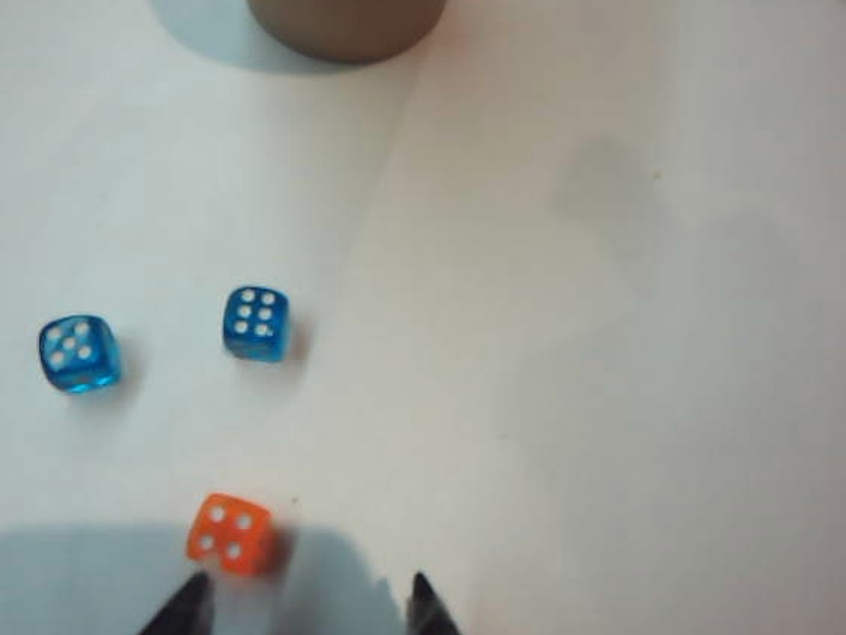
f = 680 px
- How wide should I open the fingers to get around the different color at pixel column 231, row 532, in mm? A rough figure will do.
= 16
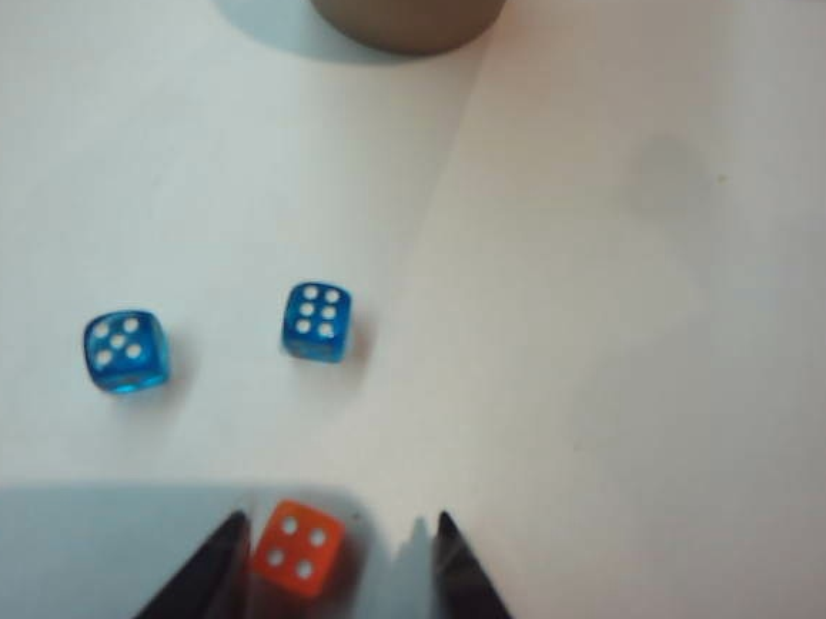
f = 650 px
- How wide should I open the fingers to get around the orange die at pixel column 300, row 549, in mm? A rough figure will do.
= 12
